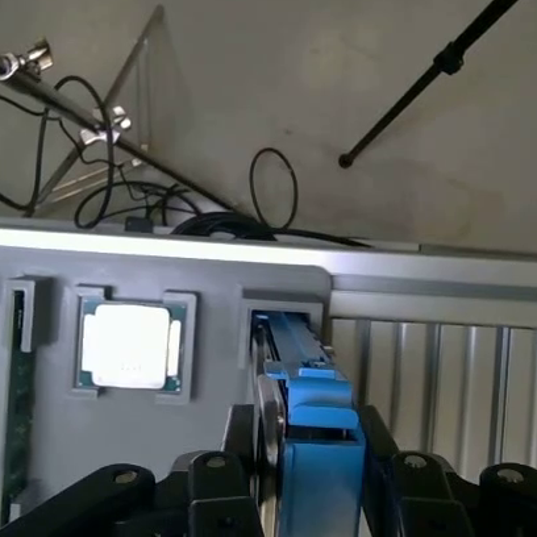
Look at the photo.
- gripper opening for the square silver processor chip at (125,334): 1.7 inches
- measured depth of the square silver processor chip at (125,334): 10.3 inches
